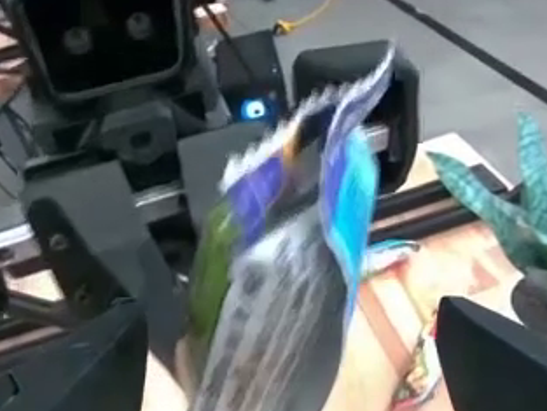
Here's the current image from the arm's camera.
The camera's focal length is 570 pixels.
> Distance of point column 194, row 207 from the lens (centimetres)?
The depth is 16.0 centimetres.
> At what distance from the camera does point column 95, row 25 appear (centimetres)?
Close to 16.2 centimetres.
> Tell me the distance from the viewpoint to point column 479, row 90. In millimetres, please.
2630 millimetres or so.
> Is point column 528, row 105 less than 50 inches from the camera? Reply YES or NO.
NO
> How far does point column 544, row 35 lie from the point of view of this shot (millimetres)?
Its depth is about 2901 millimetres.
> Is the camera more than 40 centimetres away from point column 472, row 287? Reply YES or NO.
YES
